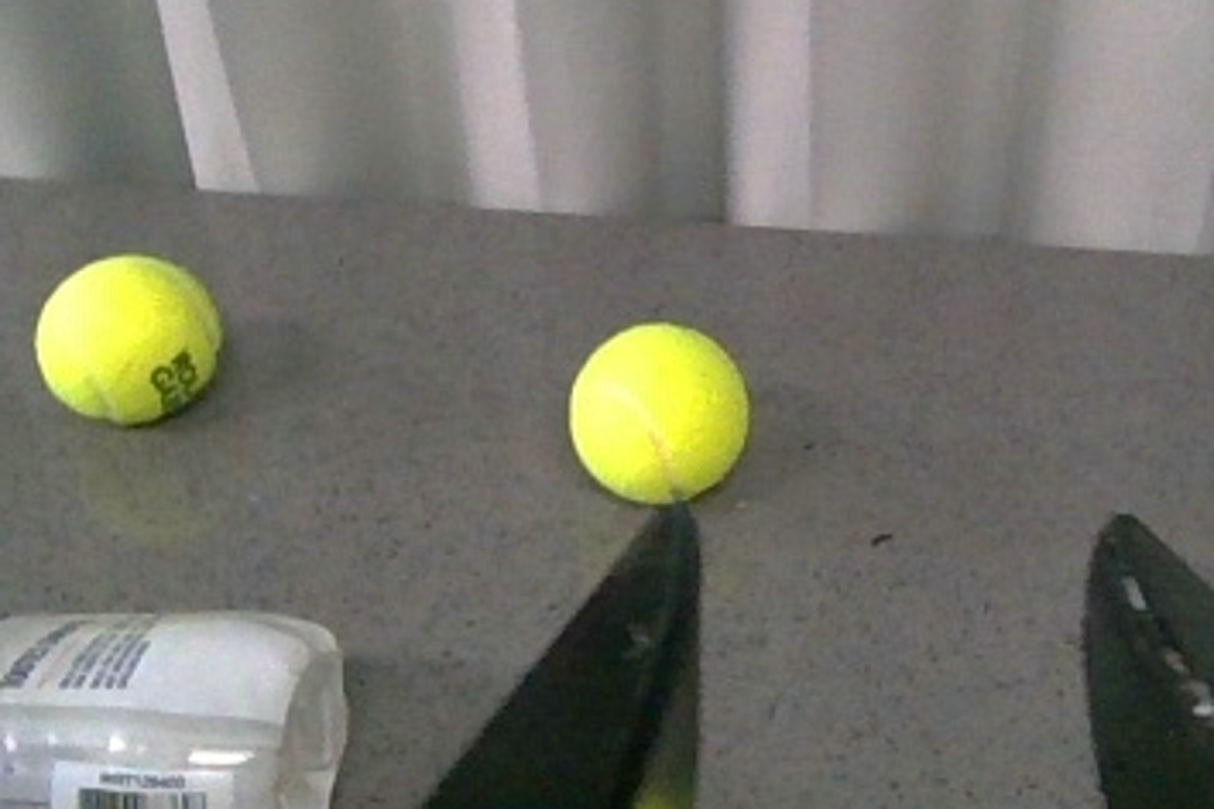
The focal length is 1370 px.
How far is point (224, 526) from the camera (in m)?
0.52
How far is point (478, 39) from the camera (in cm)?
68.4
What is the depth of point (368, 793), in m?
0.41
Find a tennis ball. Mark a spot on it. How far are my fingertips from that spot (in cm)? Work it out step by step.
Where the fingertips would meet: pixel (863, 549), depth ≈ 10.0 cm
Tennis ball: pixel (660, 395), depth ≈ 49.7 cm
Ahead = object depth - fingertip depth = 49.7 - 10.0 = 39.7 cm
Right of the fingertips ≈ -4.3 cm
Down from the fingertips ≈ 3.3 cm
Straight-line distance = √(ahead² + right² + down²) = √(39.7² + (-4.3)² + 3.3²) = 40.1 cm
